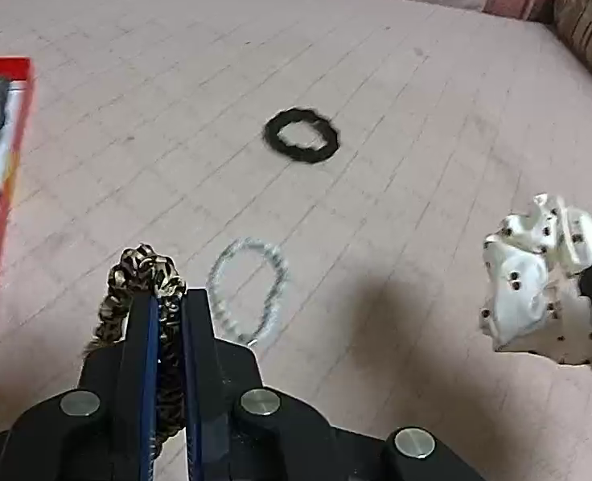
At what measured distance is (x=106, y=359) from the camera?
8.9 centimetres

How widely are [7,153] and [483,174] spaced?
38.2cm

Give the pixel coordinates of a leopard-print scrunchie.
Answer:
[138,283]

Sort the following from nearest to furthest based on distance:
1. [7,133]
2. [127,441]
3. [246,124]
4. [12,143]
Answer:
1. [127,441]
2. [12,143]
3. [7,133]
4. [246,124]

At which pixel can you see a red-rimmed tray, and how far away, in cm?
[6, 219], 25.4 cm

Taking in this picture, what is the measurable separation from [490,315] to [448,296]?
134 mm

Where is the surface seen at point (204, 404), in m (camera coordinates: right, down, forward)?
(-0.014, 0.027, 0.077)

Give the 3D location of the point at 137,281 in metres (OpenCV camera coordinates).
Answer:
(-0.041, 0.011, 0.125)

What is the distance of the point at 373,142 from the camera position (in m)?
0.40

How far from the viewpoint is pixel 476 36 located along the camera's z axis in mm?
605

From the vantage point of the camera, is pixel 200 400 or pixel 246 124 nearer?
pixel 200 400

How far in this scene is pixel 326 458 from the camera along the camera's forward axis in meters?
0.07

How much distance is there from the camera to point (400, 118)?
435 millimetres

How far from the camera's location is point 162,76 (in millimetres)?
391

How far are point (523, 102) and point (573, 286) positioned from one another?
39.6 cm

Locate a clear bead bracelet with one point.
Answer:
(248,287)

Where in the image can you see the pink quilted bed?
(416, 122)

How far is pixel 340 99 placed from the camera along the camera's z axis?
431 millimetres

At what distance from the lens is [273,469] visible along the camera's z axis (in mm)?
69

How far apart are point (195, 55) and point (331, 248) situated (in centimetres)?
22.7

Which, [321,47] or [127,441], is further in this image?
[321,47]
